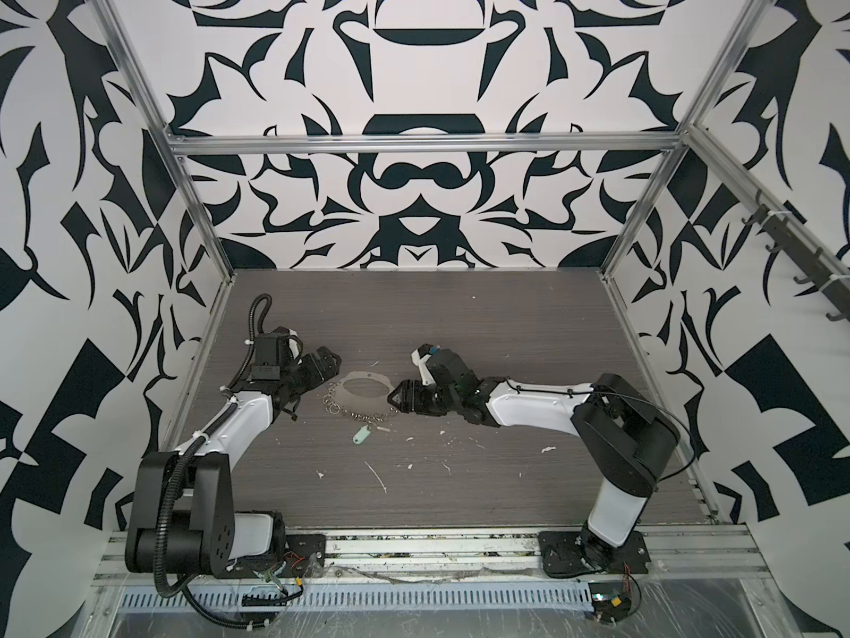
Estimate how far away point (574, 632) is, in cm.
68.6
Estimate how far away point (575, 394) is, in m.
0.543
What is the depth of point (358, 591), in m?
0.720
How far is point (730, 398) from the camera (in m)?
0.769
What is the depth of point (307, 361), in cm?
81.5
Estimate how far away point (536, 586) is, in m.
0.726
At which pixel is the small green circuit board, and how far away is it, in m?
(612, 600), 0.716 m
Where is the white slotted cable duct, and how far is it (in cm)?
(392, 596), 71.5 cm
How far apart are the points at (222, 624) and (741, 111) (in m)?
1.358
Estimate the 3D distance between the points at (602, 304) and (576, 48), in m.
0.686
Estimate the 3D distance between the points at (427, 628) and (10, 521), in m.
0.658
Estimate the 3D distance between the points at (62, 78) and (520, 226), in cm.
104.6
